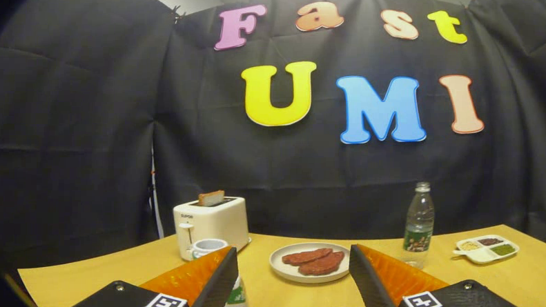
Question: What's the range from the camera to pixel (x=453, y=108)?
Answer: 26.2 inches

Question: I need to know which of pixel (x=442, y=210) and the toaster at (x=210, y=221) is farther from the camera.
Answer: pixel (x=442, y=210)

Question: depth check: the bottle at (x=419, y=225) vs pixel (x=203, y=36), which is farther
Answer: pixel (x=203, y=36)

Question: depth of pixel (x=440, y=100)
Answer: 27.1 inches

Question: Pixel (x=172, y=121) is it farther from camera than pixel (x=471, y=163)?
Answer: yes

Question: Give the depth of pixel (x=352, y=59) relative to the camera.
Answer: 30.9 inches

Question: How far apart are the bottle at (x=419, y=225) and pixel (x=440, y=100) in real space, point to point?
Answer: 25.9 inches

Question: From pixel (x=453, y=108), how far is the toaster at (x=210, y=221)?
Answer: 37.0 inches

